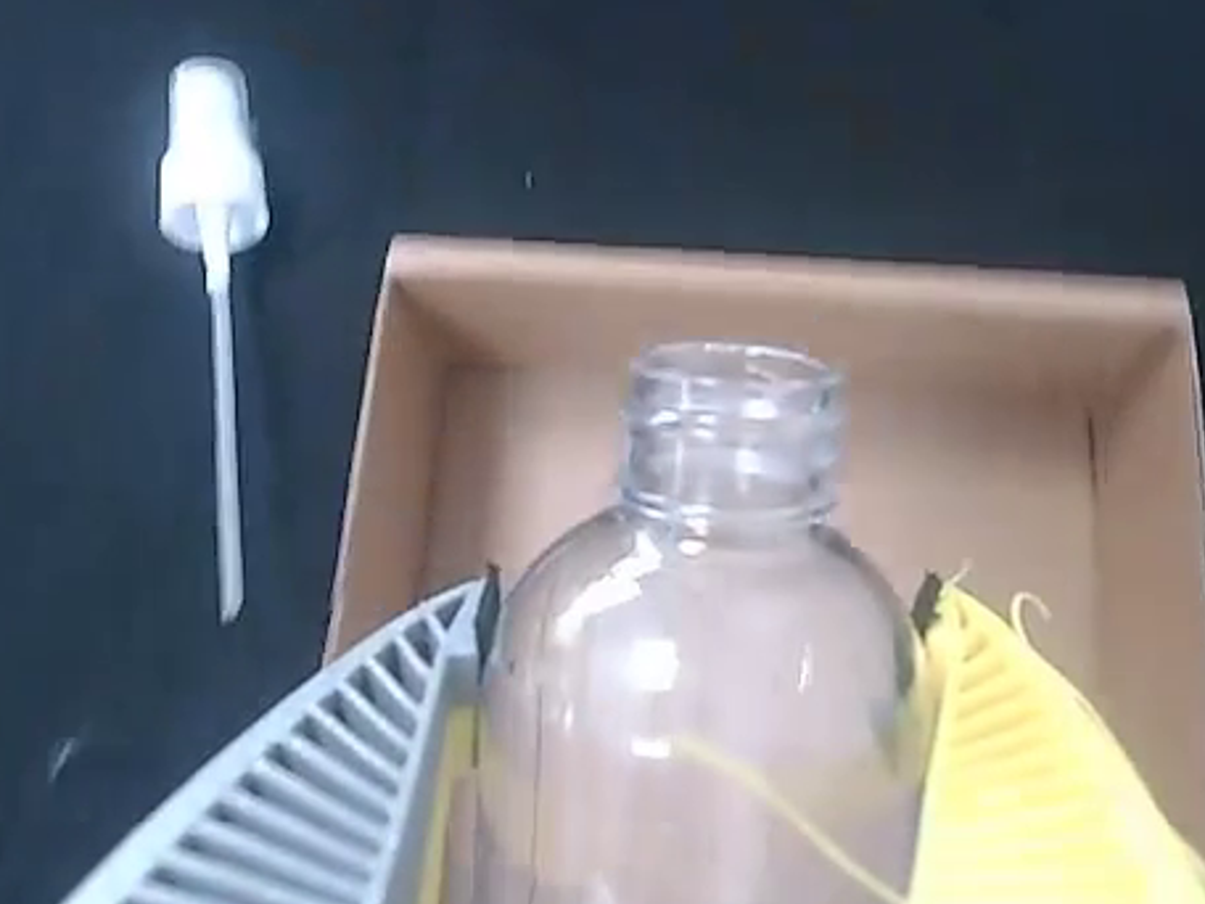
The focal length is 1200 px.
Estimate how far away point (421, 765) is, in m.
0.10
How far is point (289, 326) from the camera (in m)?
0.29
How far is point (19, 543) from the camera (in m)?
0.28
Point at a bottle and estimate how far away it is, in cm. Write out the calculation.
Location: (696, 691)
Edge pixels: (482, 709), (907, 709)
Size in the image = 907 - 482 = 425 px
Real size ≈ 3.9 cm
Distance = focal length × real size / size in the image = 1200 × 3.9 / 425 = 11.0 cm
